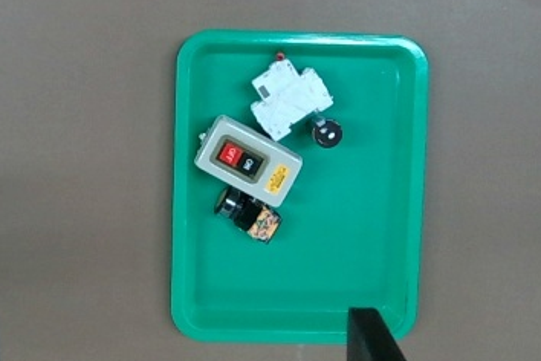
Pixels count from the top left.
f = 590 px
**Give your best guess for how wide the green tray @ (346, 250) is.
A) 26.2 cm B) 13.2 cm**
A

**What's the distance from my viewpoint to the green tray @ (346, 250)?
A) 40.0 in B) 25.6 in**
B

